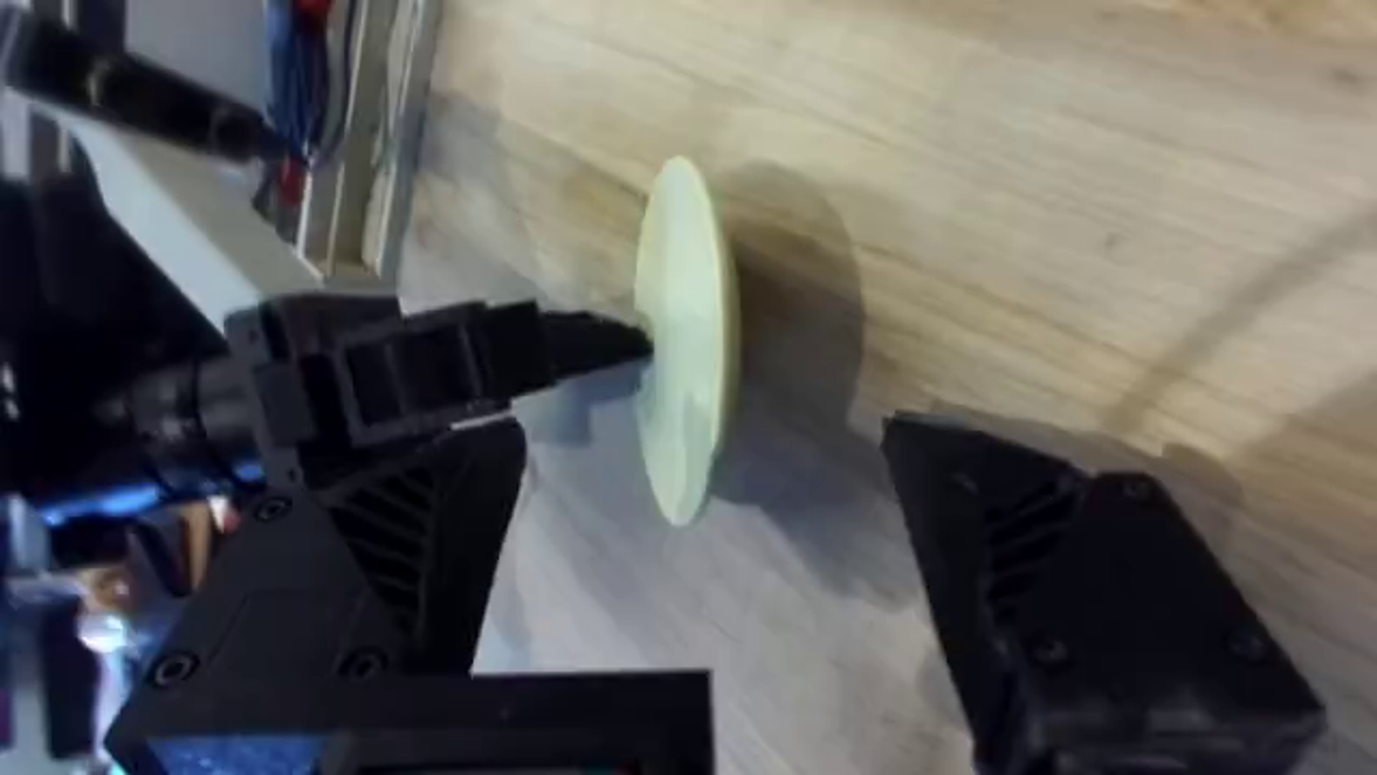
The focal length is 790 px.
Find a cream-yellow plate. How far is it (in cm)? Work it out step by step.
Position in the image: (685, 270)
Edge pixels: (686, 160), (686, 524)
Size in pixels = 524 - 160 = 364 px
Physical size ≈ 10.4 cm
Depth = focal length · physical size / size in pixels = 790 · 10.4 / 364 = 22.6 cm
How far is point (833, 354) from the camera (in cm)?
24.0
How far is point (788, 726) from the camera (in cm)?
25.6
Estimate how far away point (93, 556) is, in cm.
29.6
